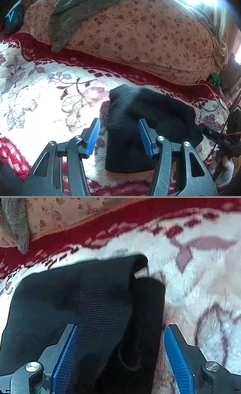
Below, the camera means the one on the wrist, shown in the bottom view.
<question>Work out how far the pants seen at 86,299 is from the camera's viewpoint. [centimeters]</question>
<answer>approx. 16 centimeters</answer>
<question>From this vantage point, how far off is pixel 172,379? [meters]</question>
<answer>approx. 0.14 meters</answer>
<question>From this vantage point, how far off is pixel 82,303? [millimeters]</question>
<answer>approx. 159 millimeters</answer>
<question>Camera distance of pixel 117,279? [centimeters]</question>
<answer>approx. 15 centimeters</answer>
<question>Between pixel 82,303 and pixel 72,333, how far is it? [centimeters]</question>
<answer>approx. 6 centimeters</answer>
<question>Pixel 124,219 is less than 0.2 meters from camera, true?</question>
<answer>no</answer>
